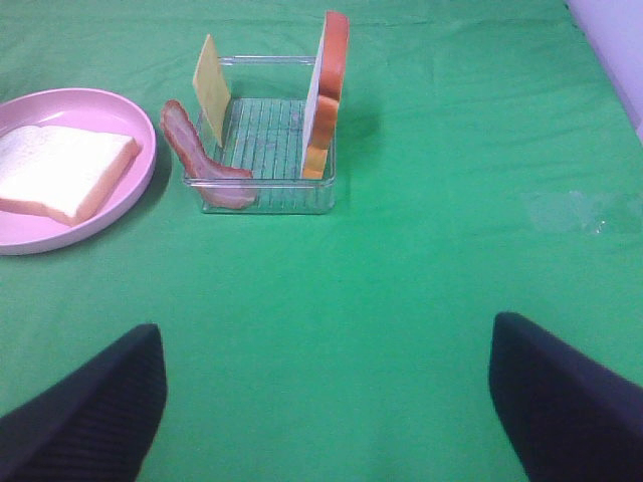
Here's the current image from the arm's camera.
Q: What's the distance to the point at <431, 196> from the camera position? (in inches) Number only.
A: 18.8
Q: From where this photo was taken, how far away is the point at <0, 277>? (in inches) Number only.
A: 16.5
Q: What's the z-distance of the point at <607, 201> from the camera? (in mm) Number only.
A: 471
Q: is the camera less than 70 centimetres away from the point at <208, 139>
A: yes
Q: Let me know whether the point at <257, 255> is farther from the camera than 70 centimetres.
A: no
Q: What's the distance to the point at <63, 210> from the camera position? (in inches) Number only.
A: 17.2
